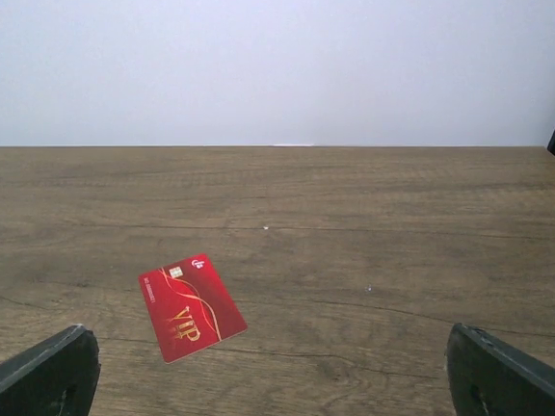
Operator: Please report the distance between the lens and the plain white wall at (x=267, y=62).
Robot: about 0.45 m
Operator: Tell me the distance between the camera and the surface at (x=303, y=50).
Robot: about 0.44 m
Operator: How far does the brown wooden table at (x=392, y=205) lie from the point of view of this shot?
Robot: about 0.35 m
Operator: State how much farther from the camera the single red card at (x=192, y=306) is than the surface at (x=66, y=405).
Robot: about 0.17 m
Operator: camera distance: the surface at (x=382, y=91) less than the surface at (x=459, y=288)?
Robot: no
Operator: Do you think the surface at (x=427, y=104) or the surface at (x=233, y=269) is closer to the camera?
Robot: the surface at (x=233, y=269)
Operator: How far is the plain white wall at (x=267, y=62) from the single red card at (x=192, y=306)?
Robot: about 0.32 m
